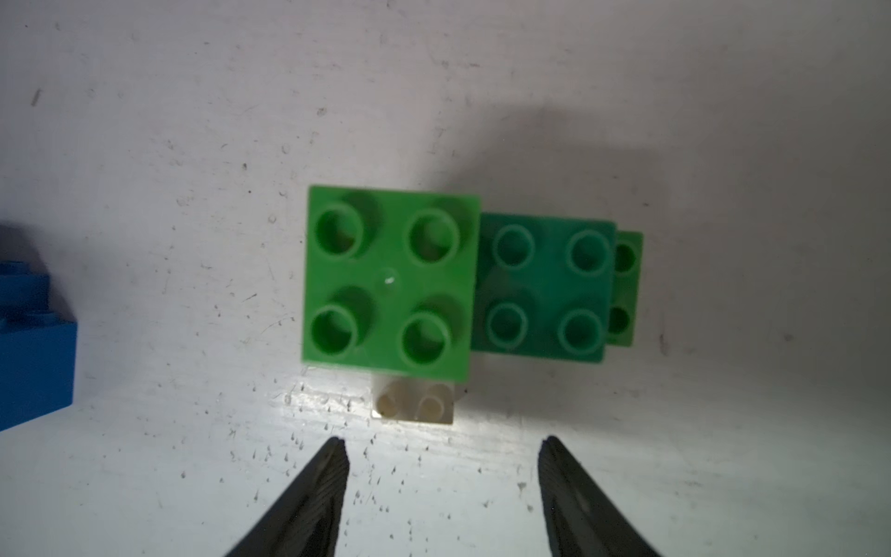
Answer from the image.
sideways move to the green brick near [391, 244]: Left: 1.0 centimetres.
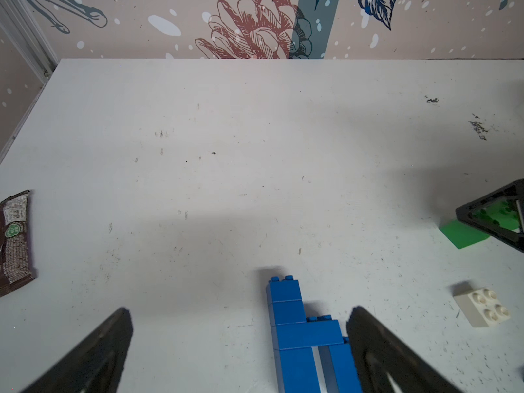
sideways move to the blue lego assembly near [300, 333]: Right: 5.9 centimetres.
